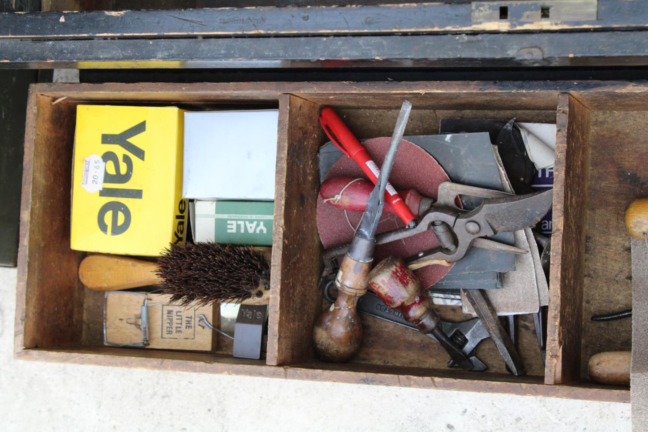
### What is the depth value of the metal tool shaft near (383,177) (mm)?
763 millimeters

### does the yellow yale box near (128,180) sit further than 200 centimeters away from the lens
no

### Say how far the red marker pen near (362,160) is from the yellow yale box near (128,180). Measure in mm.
220 millimeters

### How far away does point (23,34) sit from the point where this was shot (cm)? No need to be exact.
77 centimeters

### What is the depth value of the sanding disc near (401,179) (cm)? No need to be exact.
83 centimeters

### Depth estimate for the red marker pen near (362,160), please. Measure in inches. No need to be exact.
32 inches

